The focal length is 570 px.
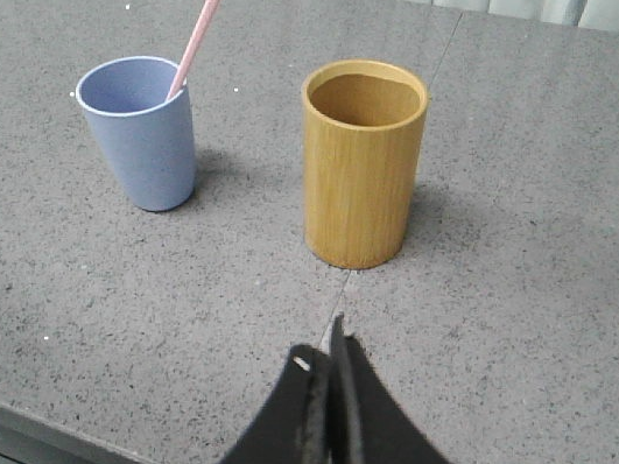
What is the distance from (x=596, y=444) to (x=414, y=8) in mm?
571

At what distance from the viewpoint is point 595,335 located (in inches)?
15.45

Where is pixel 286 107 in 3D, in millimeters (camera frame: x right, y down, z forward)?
(-24, -127, 585)

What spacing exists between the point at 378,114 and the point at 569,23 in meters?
0.425

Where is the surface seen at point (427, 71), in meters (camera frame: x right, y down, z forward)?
(0.130, -0.176, 0.631)

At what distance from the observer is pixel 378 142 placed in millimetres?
348

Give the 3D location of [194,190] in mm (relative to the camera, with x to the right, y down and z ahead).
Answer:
(-100, -36, 499)

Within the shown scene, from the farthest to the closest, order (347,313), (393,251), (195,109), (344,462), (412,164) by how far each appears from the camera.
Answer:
1. (195,109)
2. (393,251)
3. (347,313)
4. (412,164)
5. (344,462)

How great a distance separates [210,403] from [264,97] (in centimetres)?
34.5

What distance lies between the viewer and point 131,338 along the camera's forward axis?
0.395 metres

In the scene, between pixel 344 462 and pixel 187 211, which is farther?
pixel 187 211

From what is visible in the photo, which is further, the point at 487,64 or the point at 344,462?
the point at 487,64

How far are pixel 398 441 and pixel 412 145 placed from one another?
0.303 metres

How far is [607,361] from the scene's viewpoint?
0.378 m

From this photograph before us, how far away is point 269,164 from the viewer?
52.3 cm

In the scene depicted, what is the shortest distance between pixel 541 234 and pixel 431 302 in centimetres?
11.8

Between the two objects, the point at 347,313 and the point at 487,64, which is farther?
the point at 487,64

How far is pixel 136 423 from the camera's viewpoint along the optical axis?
0.352 metres

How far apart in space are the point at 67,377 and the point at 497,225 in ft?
1.105

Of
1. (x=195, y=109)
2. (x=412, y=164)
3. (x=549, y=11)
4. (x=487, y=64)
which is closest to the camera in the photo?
(x=412, y=164)

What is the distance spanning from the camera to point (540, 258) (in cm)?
44.2

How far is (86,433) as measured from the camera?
347 mm

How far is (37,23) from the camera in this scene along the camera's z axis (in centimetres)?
71.4
